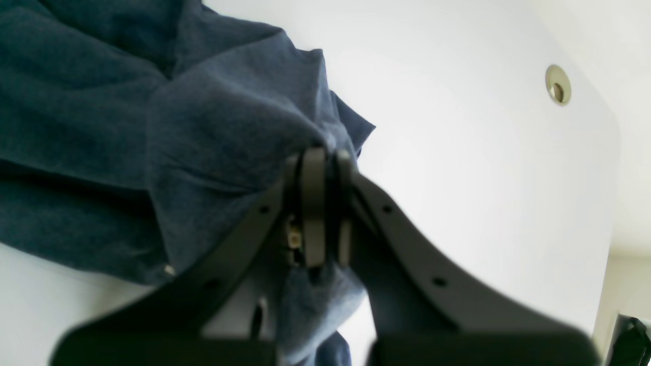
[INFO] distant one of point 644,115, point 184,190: Point 644,115.
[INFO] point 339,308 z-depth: 114 millimetres.
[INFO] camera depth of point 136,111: 152 millimetres.
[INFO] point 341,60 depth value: 262 millimetres.
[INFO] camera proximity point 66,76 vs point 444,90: Point 66,76.
